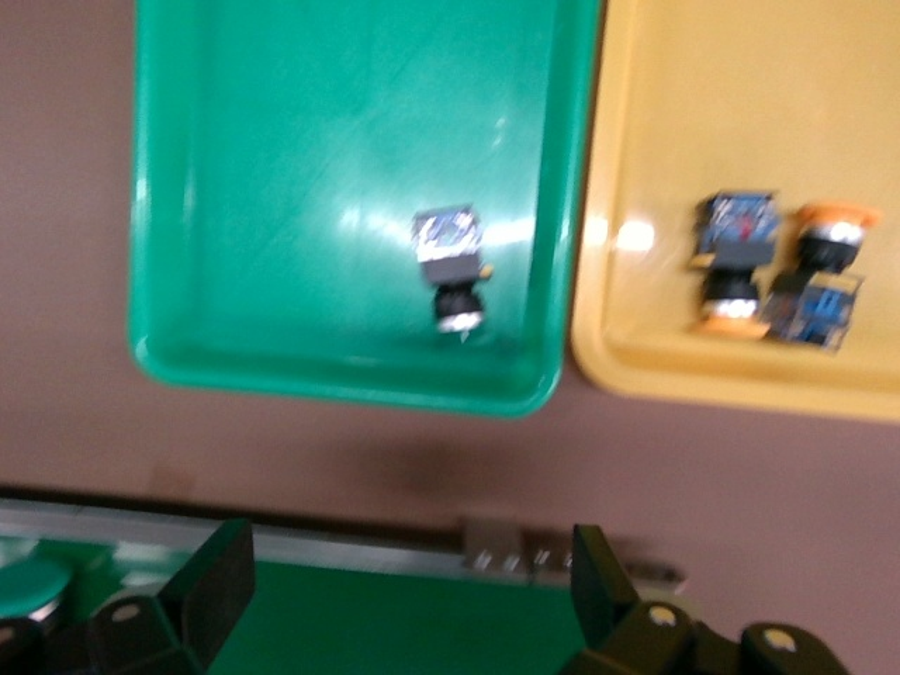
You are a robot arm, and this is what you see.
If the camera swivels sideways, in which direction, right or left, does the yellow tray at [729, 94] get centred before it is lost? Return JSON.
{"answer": "right"}

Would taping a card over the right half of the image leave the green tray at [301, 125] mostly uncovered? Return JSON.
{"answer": "yes"}

